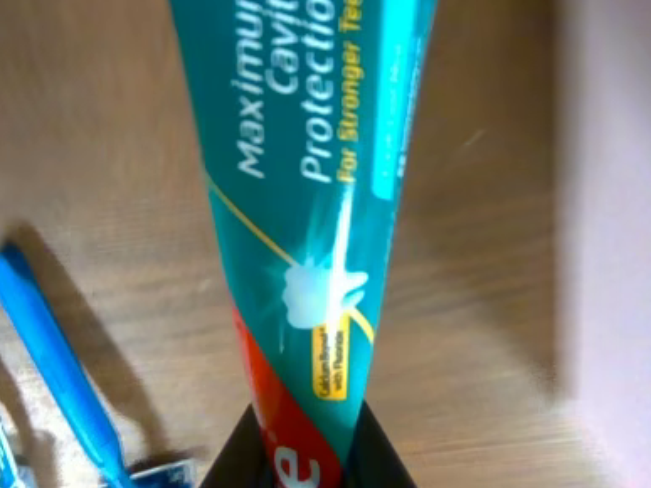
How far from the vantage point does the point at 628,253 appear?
0.184 m

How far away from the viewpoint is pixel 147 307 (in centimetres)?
19.0

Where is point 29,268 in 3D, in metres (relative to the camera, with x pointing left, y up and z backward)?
(0.101, -0.008, -0.184)

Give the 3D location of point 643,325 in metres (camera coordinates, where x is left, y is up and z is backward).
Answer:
(-0.113, -0.029, -0.195)

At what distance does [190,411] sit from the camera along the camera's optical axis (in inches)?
8.17

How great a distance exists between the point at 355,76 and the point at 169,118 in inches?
4.84

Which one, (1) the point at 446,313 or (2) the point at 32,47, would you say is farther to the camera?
(1) the point at 446,313

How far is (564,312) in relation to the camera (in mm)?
193

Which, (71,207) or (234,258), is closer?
(234,258)

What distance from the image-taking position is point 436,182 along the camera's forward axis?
0.575 feet

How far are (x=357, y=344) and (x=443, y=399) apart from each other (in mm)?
153

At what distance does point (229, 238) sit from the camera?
0.211 feet

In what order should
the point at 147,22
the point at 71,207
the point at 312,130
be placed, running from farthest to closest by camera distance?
the point at 71,207
the point at 147,22
the point at 312,130

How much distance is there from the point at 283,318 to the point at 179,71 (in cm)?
12.0

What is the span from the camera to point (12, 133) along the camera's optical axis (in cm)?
16.7

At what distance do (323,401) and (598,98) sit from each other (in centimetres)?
14.2

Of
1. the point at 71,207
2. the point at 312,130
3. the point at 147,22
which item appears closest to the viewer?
the point at 312,130

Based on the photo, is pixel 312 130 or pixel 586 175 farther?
pixel 586 175

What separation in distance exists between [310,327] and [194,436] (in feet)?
0.551

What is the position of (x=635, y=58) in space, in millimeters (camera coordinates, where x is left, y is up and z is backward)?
(-91, 55, -160)

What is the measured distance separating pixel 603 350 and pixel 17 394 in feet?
0.713

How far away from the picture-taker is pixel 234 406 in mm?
207

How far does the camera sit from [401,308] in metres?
0.192
